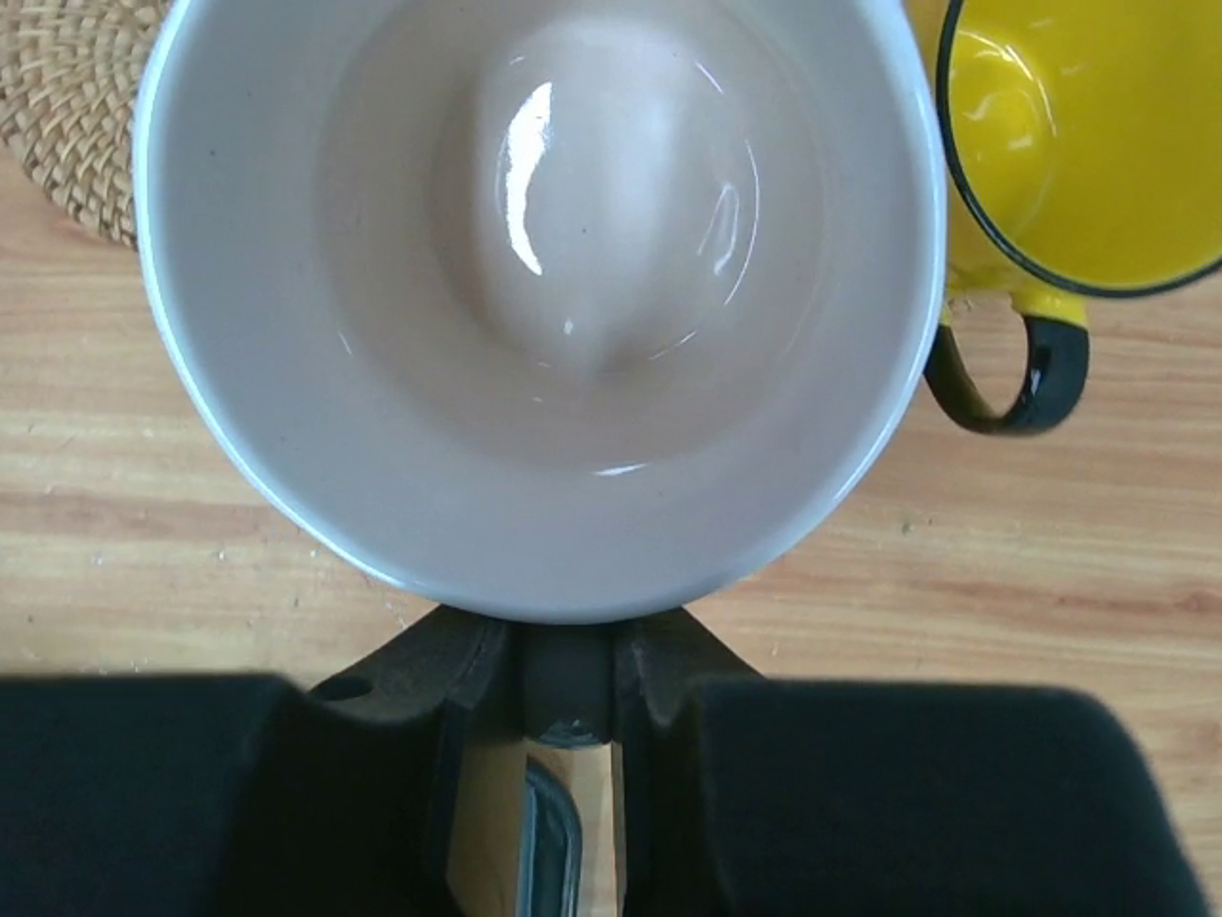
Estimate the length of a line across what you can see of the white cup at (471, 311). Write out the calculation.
Actual size ≈ 8.6 cm
Edges: (155, 311), (938, 311)
Size in the image = 938 - 155 = 783 px
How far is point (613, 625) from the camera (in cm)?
9.9
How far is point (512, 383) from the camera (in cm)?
13.1
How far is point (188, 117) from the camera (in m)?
0.079
